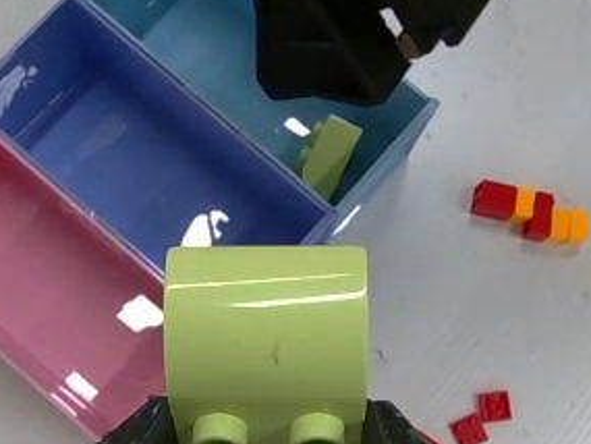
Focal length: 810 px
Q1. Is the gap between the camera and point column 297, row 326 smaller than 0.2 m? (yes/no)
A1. Yes.

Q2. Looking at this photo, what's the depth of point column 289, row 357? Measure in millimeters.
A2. 125 mm.

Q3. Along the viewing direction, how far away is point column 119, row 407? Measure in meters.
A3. 0.415 m.

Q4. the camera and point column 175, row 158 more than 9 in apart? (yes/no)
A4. Yes.

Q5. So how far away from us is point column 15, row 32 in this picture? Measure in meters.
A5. 0.471 m.

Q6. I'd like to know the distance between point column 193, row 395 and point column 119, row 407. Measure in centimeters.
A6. 30.7 cm.

